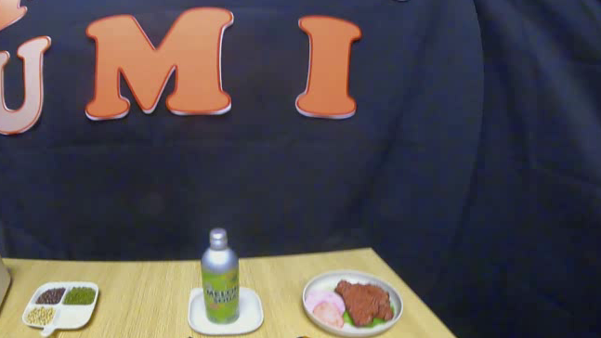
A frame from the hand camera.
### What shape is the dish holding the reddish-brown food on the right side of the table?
The dish is round.

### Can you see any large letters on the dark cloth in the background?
Yes, you can.

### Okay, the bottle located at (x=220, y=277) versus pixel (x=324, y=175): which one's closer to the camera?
Looks like the bottle located at (x=220, y=277).

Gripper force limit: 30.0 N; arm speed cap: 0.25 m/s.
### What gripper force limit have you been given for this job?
The gripper force limit is 30.0 N.

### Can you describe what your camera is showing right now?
A light wooden table holds a small divided dish of beans or grains, a silver and green bottle on a white plate, and a dish of food, with orange letters on a dark cloth behind.

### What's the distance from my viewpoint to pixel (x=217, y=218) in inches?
It's about 30 in away.

